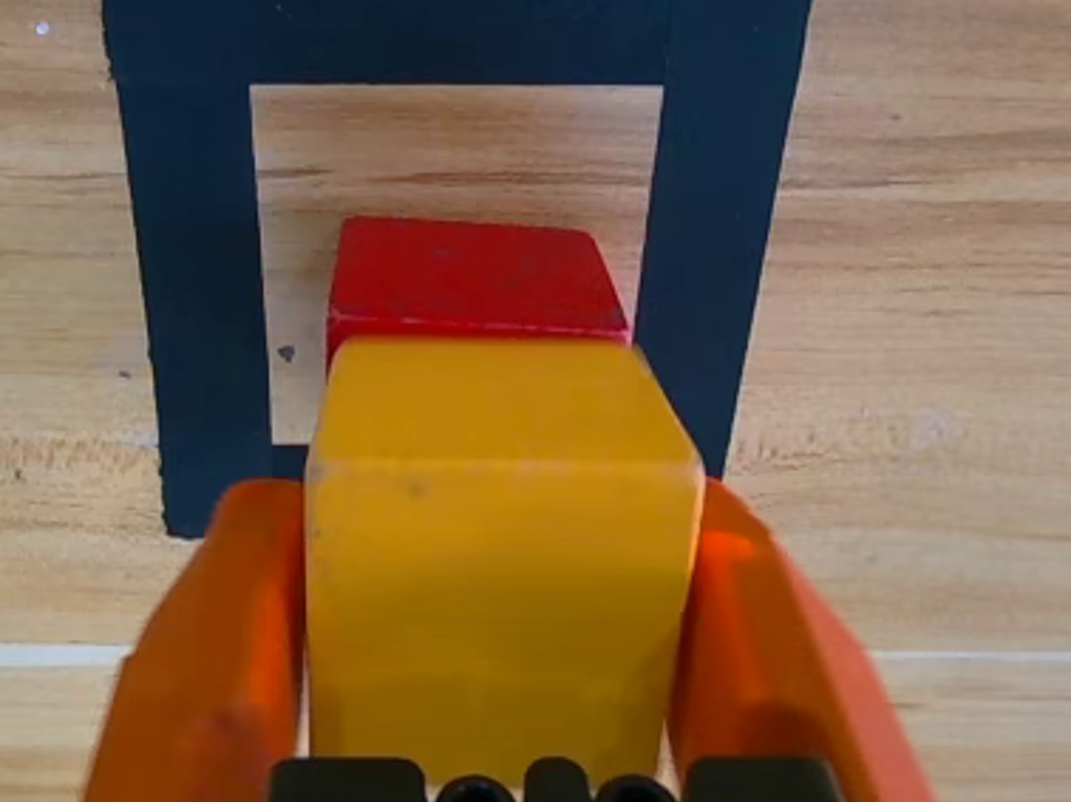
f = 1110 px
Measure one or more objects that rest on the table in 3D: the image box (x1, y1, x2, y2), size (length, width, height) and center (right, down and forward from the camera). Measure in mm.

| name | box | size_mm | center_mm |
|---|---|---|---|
| red block | [326, 218, 629, 360] | [37, 4, 44] | [-9, -19, 158] |

